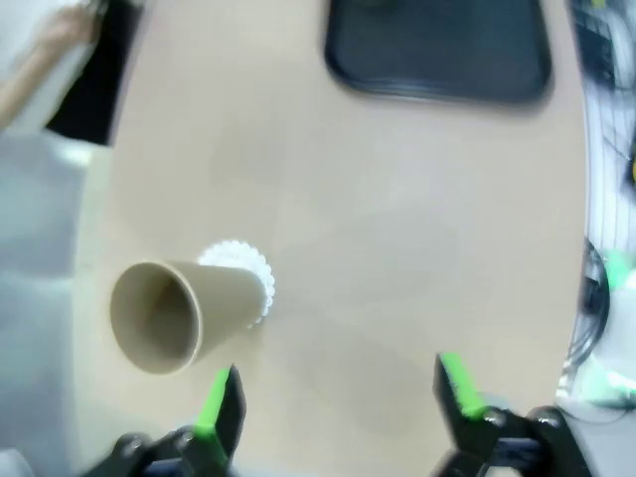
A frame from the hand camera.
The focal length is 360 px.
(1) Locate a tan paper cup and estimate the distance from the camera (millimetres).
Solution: (164, 313), 306 mm
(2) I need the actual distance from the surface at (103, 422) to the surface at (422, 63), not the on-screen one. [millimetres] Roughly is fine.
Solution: The actual distance between the surface at (103, 422) and the surface at (422, 63) is close to 634 mm.
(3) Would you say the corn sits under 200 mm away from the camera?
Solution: I can't see the corn here.
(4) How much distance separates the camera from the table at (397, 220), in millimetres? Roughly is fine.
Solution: The distance between the lens and the table at (397, 220) is 359 mm.
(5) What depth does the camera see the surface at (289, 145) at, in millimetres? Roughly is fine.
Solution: The surface at (289, 145) has a depth from the camera of 380 mm.
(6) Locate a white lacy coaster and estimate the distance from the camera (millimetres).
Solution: (244, 255), 388 mm
